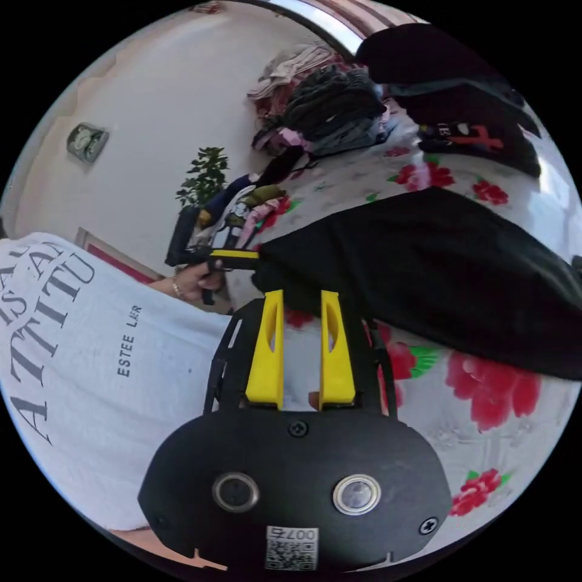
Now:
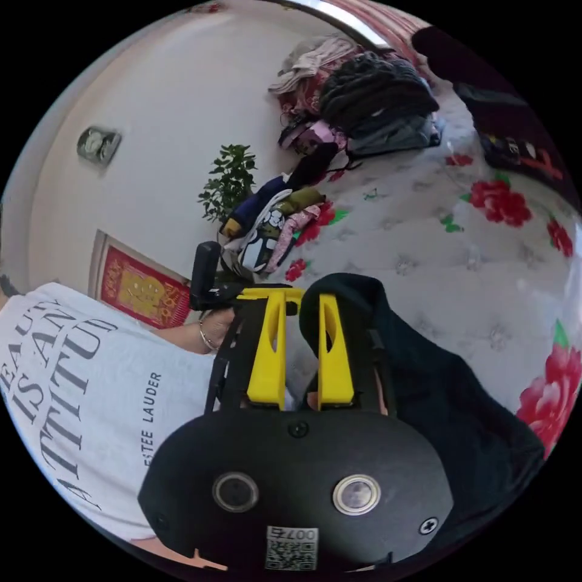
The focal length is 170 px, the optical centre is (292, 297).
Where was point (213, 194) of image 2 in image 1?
[189, 192]
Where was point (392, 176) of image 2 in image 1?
[339, 171]
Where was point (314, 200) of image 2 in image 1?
[275, 194]
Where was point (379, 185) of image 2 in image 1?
[328, 179]
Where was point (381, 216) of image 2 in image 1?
[324, 202]
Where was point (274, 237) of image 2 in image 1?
[239, 226]
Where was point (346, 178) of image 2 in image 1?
[304, 175]
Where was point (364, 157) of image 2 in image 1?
[322, 157]
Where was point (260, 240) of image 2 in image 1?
[227, 228]
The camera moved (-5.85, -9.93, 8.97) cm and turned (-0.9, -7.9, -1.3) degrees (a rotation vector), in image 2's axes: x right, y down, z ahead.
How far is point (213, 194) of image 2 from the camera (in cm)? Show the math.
In image 1: (189, 192)
Lens distortion: too large to triangulate
Estimated depth ≈ 82.6 cm
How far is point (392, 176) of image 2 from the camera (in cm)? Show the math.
In image 1: (339, 171)
Lens distortion: too large to triangulate
Estimated depth ≈ 41.0 cm
